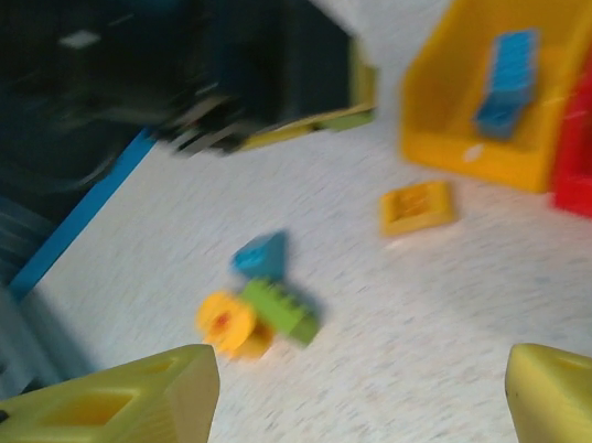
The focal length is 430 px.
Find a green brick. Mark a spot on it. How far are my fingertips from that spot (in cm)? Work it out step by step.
Where the fingertips would meet: pixel (360, 366), depth: about 9.3 cm
Green brick: pixel (280, 311), depth: about 32.8 cm
Ahead = object depth - fingertip depth = 32.8 - 9.3 = 23.5 cm
Right of the fingertips: about -5.8 cm
Down from the fingertips: about 4.6 cm
Straight-line distance = sqrt(ahead^2 + right^2 + down^2) = sqrt(23.5^2 + (-5.8)^2 + 4.6^2) = 24.6 cm
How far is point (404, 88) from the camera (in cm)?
34.0
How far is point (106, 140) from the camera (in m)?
0.625
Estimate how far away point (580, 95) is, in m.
0.265
